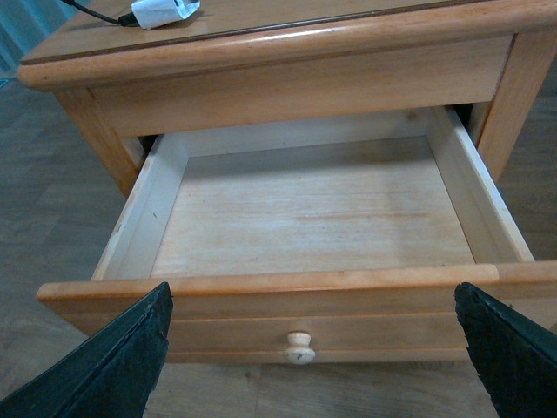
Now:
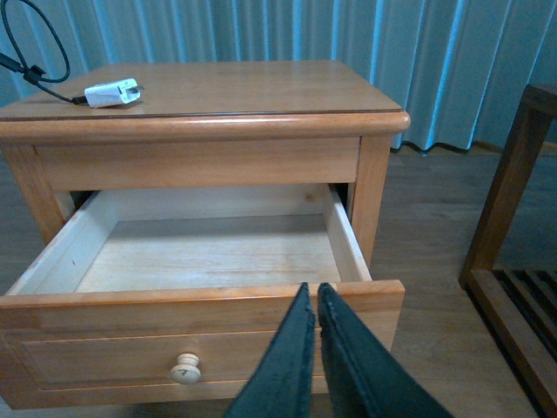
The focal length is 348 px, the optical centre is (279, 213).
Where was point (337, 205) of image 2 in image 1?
[459, 132]
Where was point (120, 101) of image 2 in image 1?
[178, 16]
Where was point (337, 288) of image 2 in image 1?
[500, 275]
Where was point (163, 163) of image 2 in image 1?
[240, 95]
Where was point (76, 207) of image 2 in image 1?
[145, 151]
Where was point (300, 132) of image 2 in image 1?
[428, 38]
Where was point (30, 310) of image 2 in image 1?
[126, 298]
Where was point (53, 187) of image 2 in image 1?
[119, 134]
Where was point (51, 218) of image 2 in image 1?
[122, 165]
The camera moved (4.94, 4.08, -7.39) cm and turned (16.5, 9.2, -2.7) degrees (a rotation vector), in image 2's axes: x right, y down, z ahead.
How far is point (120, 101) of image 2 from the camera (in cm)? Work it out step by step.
Same point in image 1: (178, 16)
Lens distortion: small
Without the rotation = (178, 16) rotated by (-16.5, -9.2, 2.7) degrees = (136, 120)
Shift in y = 120 − 101 = 19 px
Pixels from centre = 120 − 213 = -93 px
Depth = (focal length × move down − pixels from centre × move ahead) / shift = (348 × 4.08 − (-93) × (-7.39)) / 19 = (1419.84 − 687.27) / 19 = 732.57 / 19 = 38.6 cm
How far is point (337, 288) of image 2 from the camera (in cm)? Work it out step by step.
Same point in image 1: (500, 275)
Lens distortion: small
Without the rotation = (500, 275) rotated by (-16.5, -9.2, 2.7) degrees = (440, 386)
Shift in x = 440 − 337 = 103 px
Pixels from centre = 440 − 279 = 161 px
Depth = (focal length × move right − pixels from centre × move ahead) / shift = (348 × 4.94 − 161 × (-7.39)) / 103 = (1719.12 − (-1189.79)) / 103 = 2908.91 / 103 = 28.2 cm
